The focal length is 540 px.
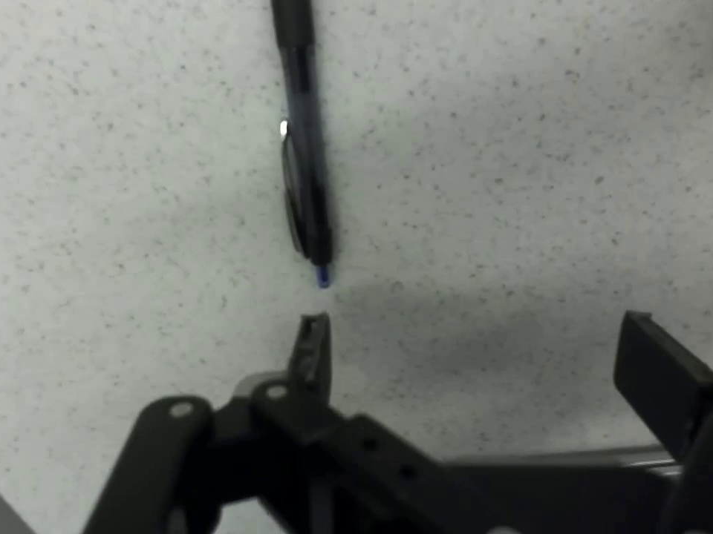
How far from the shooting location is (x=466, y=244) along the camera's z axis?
19.7 centimetres

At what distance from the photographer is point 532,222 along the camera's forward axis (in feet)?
0.634

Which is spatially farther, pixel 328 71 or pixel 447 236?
pixel 447 236

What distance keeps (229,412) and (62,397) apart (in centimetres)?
14.6

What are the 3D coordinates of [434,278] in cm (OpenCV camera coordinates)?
(2.9, 0.4, 20.3)

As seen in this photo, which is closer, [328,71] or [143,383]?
[328,71]

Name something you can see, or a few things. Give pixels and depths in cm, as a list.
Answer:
- pen (307, 141): 17.9 cm

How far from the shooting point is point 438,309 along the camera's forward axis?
8.21 inches

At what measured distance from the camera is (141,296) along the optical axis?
20.7cm

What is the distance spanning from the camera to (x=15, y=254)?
200 millimetres

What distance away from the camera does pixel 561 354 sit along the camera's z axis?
21.7 centimetres

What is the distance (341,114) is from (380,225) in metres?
0.041

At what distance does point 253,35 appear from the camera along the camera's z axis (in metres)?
0.169

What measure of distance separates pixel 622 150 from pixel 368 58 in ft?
0.296

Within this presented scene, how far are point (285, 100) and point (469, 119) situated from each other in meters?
0.060

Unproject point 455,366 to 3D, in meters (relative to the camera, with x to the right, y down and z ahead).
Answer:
(0.040, 0.040, 0.219)

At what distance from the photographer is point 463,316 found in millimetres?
210

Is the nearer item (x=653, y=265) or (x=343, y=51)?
(x=343, y=51)
